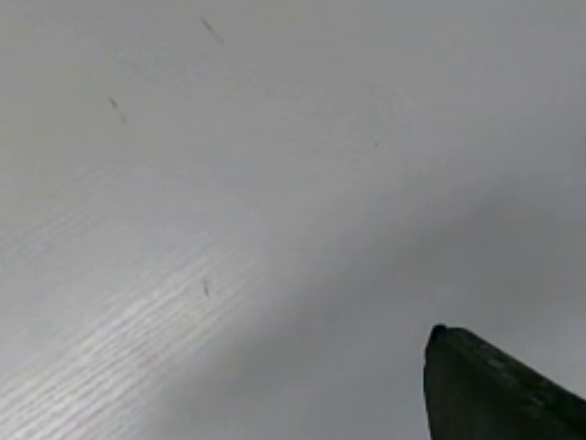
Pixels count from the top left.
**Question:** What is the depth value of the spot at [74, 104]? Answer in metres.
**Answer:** The camera is 0.459 m from the spot at [74, 104].

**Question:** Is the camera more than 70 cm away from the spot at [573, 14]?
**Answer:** No.

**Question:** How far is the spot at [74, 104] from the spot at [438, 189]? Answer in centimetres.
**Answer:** About 19.2 cm, straight-line.

